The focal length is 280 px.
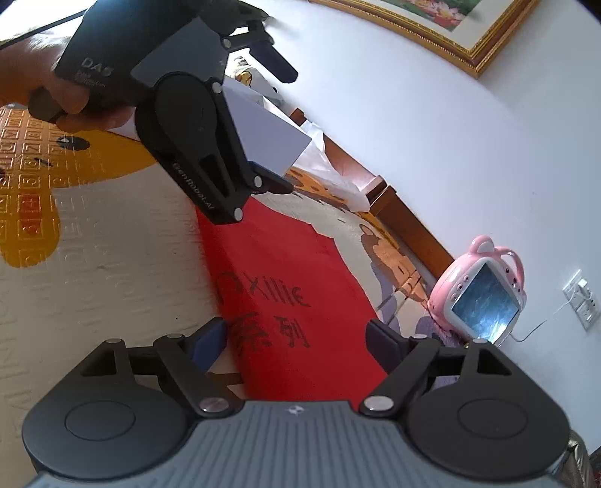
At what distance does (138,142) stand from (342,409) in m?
0.31

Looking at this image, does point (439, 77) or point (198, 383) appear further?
point (439, 77)

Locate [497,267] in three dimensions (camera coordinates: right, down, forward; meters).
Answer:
(0.392, 0.023, 0.441)

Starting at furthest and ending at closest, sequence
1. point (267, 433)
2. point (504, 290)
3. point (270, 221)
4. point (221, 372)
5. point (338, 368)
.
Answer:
1. point (504, 290)
2. point (270, 221)
3. point (338, 368)
4. point (221, 372)
5. point (267, 433)

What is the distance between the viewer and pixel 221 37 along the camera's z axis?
0.13 meters

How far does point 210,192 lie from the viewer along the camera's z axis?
13.2 cm

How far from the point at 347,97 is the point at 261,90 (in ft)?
1.03

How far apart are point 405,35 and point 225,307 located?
3.329 feet

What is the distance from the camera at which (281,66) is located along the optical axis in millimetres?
191

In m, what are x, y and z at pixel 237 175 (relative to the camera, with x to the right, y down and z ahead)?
(-0.033, -0.045, 0.151)

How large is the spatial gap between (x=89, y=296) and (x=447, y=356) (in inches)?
6.29

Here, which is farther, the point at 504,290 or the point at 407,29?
the point at 407,29

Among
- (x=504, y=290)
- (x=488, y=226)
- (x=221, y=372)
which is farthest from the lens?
(x=488, y=226)

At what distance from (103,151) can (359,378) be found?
0.936ft

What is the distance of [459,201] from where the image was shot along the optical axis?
0.68 meters

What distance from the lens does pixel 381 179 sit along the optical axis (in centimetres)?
72.6

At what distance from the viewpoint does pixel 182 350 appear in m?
0.08

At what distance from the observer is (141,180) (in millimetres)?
211

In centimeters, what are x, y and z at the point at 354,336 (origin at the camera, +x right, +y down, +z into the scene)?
(4.7, 6.5, 21.5)

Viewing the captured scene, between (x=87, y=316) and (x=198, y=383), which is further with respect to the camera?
(x=87, y=316)

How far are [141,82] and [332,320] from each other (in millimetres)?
205

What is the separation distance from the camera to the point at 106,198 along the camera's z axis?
0.17 meters

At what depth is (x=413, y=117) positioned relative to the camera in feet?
2.35
